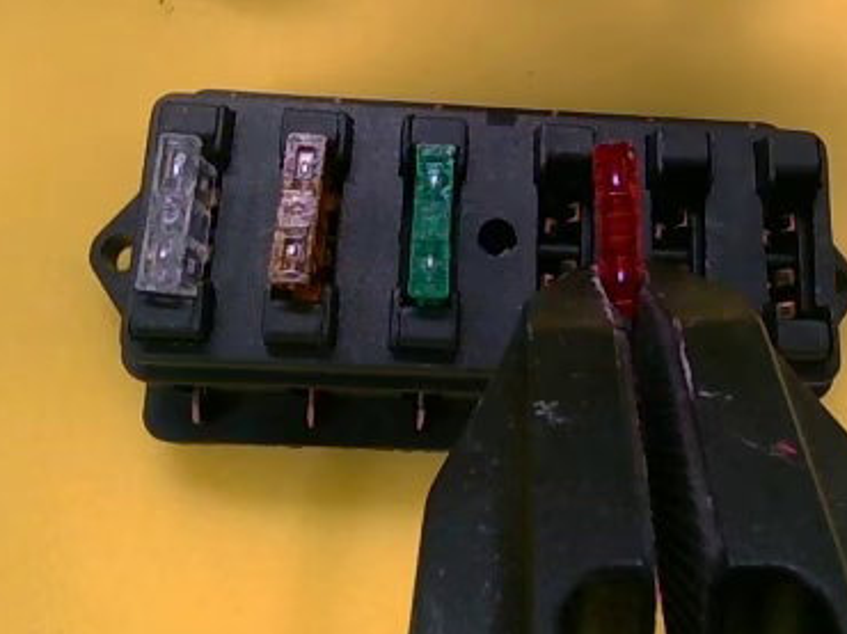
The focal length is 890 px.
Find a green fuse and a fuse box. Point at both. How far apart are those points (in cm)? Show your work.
Green fuse: pixel (431, 234), depth ≈ 10.9 cm
Fuse box: pixel (319, 268), depth ≈ 10.8 cm
Offset in the image plane ≈ 1.4 cm
Depth offset = 10.9 − 10.8 = 0.1 cm
Straight-line distance = √(offset in the image plane² + depth offset²) = √(1.4² + 0.1²) = 1.4 cm
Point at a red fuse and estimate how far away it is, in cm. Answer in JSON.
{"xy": [614, 159], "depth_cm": 10.8}
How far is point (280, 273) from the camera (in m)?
0.104
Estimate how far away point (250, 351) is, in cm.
10.8
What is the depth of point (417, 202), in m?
0.110
